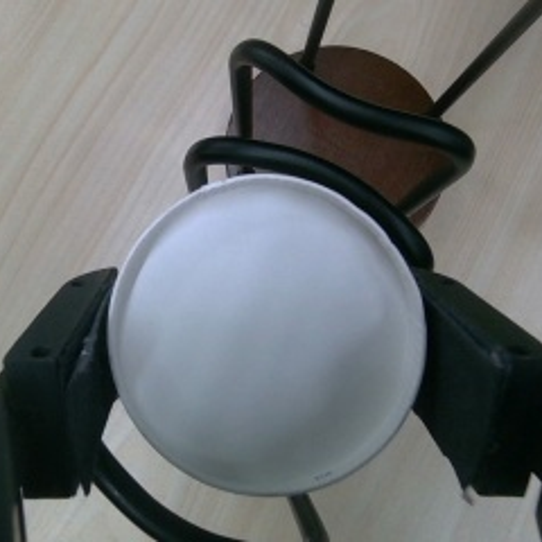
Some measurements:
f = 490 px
The picture puts the top cup at a depth of 8.0 centimeters.
Edge to edge, the top cup spans 5.2 centimeters.
